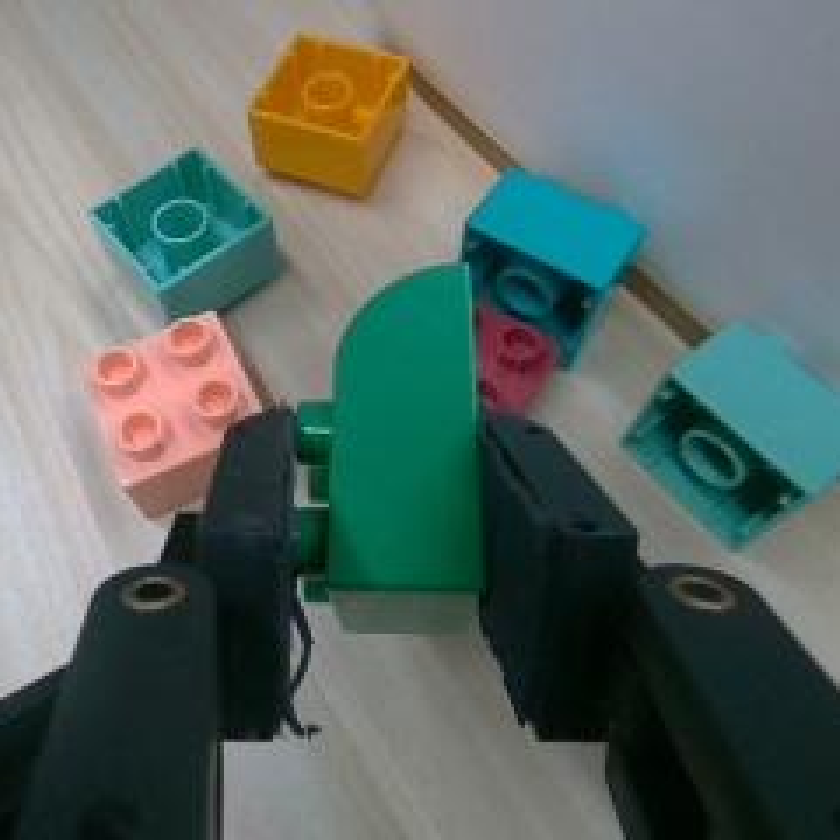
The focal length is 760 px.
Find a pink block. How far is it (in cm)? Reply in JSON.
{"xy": [169, 383], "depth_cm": 15.7}
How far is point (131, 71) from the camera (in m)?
0.23
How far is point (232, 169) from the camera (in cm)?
21.0
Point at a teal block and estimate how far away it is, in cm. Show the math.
Pixel: (743, 435)
Opposite edges: (679, 366), (811, 497)
Apparent size = √((811 - 679)² + (497 - 366)²) = 186 px
Actual size ≈ 3.0 cm
Distance = focal length × actual size / apparent size = 760 × 3.0 / 186 = 12.3 cm
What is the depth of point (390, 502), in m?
0.09
